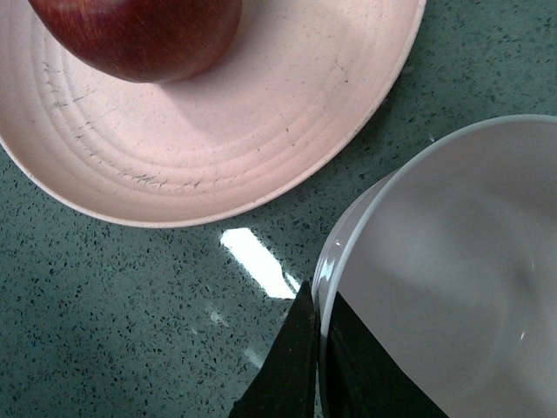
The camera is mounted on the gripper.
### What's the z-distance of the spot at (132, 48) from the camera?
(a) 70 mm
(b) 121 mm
b

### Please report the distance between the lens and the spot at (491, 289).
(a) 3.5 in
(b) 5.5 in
b

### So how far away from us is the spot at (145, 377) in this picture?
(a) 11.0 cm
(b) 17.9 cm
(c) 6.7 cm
b

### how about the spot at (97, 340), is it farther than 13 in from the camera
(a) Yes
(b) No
b

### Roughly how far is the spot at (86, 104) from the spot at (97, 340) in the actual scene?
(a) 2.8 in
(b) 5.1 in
b

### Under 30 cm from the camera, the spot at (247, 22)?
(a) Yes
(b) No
a

